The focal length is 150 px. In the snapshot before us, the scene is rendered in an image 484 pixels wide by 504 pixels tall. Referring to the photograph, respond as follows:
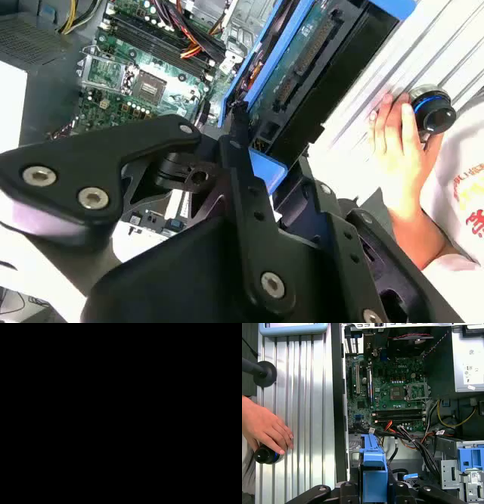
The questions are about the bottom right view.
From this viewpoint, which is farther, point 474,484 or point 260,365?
point 260,365

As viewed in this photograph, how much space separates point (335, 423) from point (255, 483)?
0.425m

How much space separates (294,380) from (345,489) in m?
0.458

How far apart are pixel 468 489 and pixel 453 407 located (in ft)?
0.808

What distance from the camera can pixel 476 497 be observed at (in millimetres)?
308

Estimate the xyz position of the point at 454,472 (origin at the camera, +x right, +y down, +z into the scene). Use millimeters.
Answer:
(191, 120, 309)

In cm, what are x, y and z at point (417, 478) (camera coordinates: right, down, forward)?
(17.2, 19.8, 46.3)

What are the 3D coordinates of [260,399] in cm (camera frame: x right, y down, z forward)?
(-32.7, -5.1, 47.8)

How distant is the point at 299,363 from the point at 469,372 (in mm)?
468

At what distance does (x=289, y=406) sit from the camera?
0.476 meters

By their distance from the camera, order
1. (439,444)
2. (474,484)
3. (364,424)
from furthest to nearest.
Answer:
(364,424)
(439,444)
(474,484)

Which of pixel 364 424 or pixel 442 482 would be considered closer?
pixel 442 482

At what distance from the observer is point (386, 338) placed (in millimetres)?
359

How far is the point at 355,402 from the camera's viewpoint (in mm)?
457

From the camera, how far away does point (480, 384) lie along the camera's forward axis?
319 millimetres

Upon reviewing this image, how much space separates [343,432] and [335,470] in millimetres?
221

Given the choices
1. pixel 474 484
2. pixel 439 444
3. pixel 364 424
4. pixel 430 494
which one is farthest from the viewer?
pixel 364 424

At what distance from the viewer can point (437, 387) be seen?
15.48 inches

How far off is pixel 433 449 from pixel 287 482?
0.456m

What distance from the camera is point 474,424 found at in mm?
396

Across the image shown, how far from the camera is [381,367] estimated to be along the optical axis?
45.9 centimetres

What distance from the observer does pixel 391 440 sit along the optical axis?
470 millimetres

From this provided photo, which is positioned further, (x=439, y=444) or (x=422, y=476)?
(x=422, y=476)
